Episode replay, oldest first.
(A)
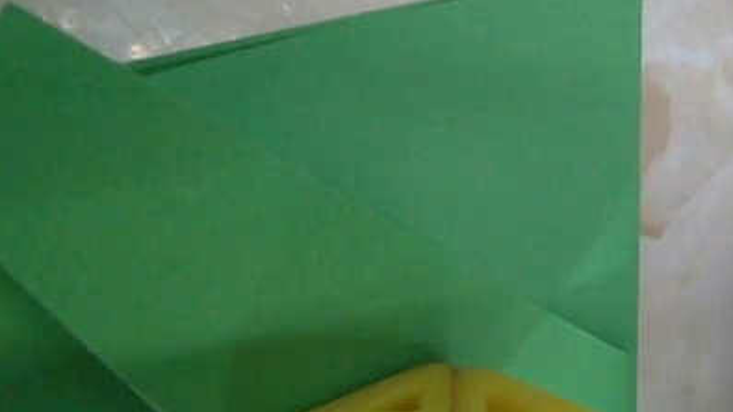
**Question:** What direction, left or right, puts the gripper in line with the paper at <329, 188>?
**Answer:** left

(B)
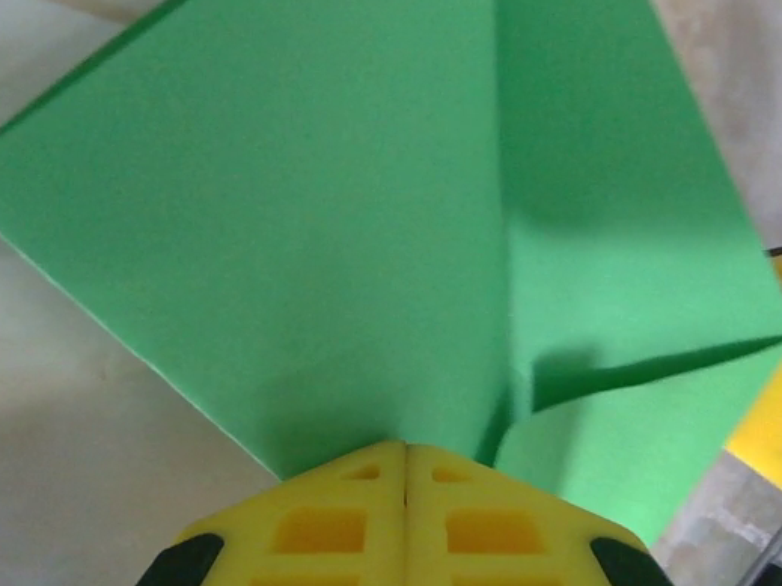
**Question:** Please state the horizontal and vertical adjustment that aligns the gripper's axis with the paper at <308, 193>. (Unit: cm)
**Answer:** left: 1.3 cm / up: 4.6 cm

